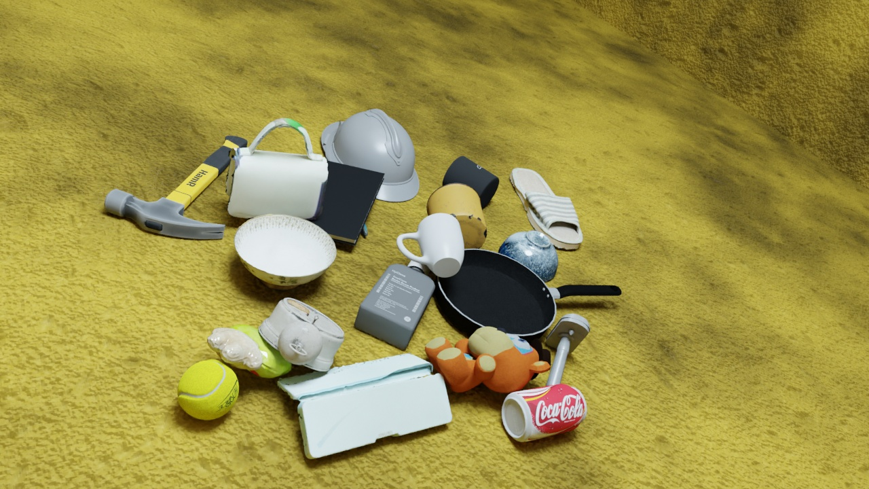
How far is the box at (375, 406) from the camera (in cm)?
78.2
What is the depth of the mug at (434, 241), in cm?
98.4
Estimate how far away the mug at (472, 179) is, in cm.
127.4
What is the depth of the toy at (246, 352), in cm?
75.6
